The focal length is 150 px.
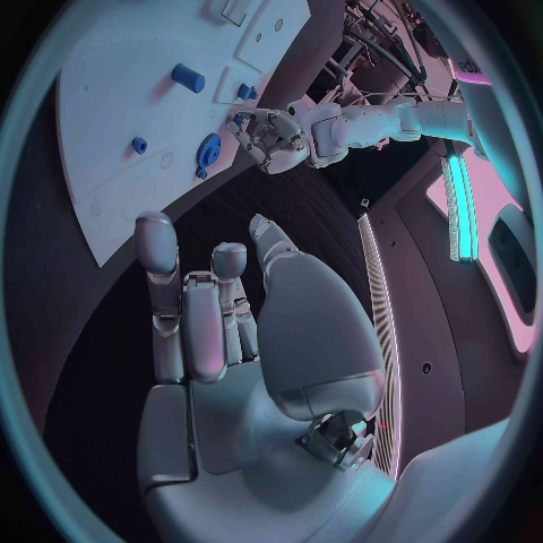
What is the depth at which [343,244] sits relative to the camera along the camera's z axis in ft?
6.028

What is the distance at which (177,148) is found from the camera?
184 mm

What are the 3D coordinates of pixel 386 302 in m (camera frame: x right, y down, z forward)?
(1.646, 0.352, 1.709)

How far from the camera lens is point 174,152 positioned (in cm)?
18.4

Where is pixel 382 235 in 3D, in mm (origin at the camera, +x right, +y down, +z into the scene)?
(2038, -495, 2201)

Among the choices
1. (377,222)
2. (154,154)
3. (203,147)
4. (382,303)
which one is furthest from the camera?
(377,222)

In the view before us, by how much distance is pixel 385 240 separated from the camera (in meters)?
2.118

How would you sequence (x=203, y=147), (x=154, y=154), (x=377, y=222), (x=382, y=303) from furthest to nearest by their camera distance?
(x=377, y=222) → (x=382, y=303) → (x=203, y=147) → (x=154, y=154)

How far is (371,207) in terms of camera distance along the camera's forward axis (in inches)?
107.23

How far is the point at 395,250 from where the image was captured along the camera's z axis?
1.846 metres

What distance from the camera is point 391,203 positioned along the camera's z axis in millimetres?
2187

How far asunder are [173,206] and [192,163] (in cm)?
9.6

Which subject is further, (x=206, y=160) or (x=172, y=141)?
(x=206, y=160)

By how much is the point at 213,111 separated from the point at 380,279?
2546 millimetres

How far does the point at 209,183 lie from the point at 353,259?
2.080m

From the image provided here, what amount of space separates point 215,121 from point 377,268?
8.712ft

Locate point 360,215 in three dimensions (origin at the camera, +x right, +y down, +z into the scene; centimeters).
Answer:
(206.3, -98.5, 292.3)

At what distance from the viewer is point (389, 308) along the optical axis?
1.626 metres

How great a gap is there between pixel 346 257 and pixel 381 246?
103.4 centimetres

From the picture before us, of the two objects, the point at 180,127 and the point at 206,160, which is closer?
the point at 180,127

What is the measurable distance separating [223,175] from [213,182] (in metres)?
0.050

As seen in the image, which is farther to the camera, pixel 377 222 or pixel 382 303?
pixel 377 222

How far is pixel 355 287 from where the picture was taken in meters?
1.662
